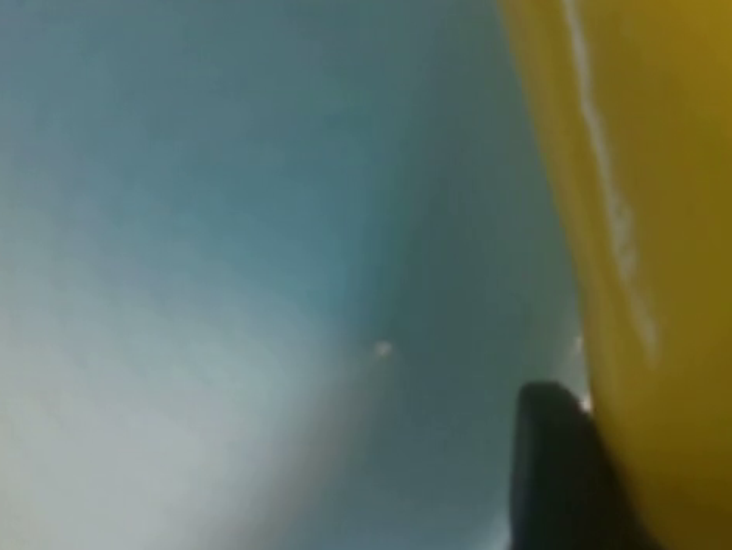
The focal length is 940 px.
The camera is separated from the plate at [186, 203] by 14.8 cm.
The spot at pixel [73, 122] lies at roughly 14.3 cm from the camera.
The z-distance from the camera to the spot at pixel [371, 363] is 16.0 cm.
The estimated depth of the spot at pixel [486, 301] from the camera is 16.0 cm.
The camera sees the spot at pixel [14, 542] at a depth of 15.8 cm.
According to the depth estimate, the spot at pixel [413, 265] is 15.7 cm from the camera.
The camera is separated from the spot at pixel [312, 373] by 15.9 cm.
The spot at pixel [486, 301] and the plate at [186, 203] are 5.3 cm apart.
